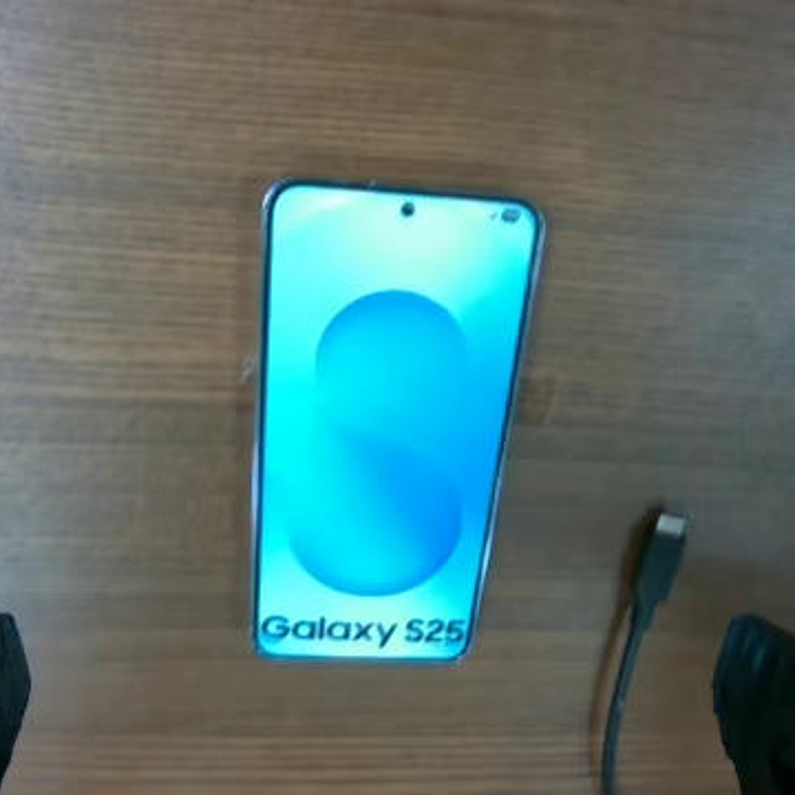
[INFO] the phone at [400, 266] from fingertips, gripper axes: Right 0.6 centimetres, up 2.2 centimetres, forward 10.8 centimetres
